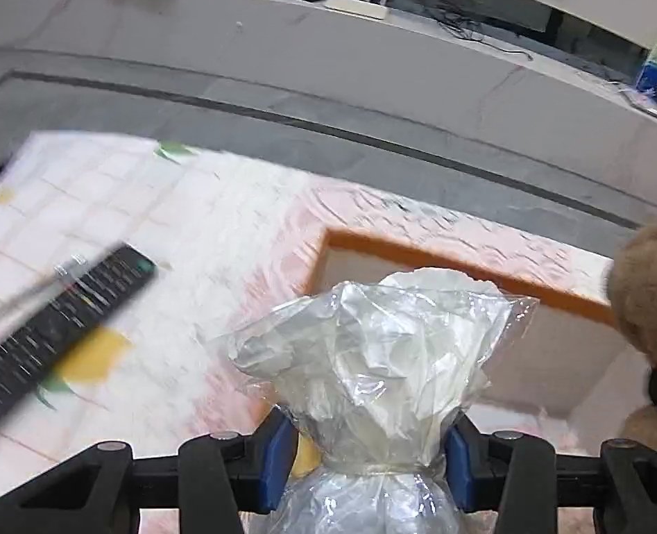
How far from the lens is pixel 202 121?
1402mm

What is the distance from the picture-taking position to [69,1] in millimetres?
1525

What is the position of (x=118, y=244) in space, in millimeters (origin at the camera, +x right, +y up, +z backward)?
(-177, 20, -410)

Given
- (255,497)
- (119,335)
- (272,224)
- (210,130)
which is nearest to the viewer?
(255,497)

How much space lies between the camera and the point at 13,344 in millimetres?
301

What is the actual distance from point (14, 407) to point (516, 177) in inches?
57.75

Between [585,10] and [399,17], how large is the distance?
64.9cm

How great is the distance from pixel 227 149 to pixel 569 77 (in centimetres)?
108.3

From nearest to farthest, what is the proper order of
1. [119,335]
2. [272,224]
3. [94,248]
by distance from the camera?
[119,335], [94,248], [272,224]

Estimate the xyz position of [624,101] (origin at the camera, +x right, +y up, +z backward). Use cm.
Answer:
(96.0, 56.0, -144.1)

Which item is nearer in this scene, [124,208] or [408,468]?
[408,468]

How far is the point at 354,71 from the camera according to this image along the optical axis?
1.547 meters

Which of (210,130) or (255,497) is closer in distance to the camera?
(255,497)

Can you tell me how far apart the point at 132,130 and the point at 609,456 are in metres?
1.429

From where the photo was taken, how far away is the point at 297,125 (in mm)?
1470

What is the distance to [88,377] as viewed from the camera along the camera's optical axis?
0.314 metres

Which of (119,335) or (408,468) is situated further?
(119,335)

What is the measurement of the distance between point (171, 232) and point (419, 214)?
0.244 metres

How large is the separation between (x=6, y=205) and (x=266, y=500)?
43.2 cm

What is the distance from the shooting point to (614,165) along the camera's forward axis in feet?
5.030

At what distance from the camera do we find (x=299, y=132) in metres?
1.427

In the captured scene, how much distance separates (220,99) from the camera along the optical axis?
4.968 ft

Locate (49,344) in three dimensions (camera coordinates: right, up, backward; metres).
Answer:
(-0.189, -0.049, -0.310)
